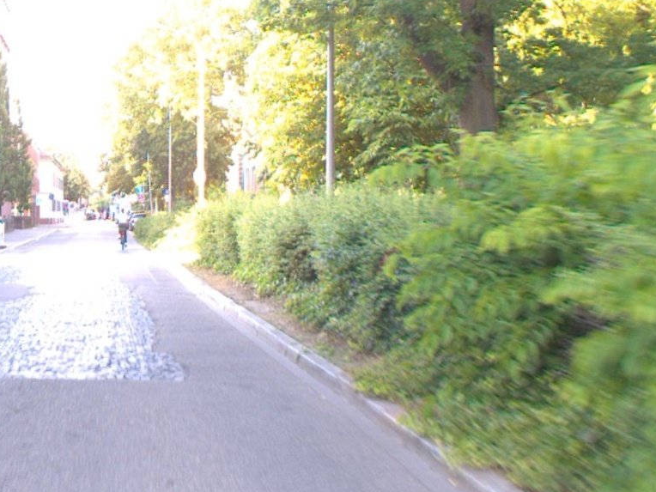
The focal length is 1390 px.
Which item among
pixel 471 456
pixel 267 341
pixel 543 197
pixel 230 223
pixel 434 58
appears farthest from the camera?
pixel 230 223

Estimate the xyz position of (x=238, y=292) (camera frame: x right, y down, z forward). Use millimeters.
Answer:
(-1850, 902, 28473)

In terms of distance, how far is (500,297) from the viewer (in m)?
9.02

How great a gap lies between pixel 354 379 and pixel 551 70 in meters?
13.8

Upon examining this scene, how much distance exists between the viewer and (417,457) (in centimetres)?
927

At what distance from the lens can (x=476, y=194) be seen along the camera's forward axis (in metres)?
9.92

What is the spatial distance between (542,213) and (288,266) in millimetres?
14267

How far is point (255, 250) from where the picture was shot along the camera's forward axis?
28.5 meters

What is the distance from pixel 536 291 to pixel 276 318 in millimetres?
12806

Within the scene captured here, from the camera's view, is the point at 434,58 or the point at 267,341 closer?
the point at 267,341

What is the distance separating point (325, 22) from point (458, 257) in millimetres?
16511

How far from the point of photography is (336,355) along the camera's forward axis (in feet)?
48.2

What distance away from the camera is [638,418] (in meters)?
5.72

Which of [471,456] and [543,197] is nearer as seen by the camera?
[471,456]

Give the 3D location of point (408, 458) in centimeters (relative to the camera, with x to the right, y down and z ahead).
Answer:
(52, 133, 926)

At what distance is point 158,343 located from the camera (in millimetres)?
17593

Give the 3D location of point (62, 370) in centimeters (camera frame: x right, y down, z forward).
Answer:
(-275, 124, 1425)

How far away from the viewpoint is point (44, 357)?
15625mm

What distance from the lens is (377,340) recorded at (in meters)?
14.0

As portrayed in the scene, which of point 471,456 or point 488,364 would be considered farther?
point 488,364

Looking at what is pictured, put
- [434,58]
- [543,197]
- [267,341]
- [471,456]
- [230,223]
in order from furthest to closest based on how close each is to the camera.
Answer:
1. [230,223]
2. [434,58]
3. [267,341]
4. [543,197]
5. [471,456]

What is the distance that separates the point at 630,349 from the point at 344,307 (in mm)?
11155

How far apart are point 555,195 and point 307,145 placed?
33944 mm
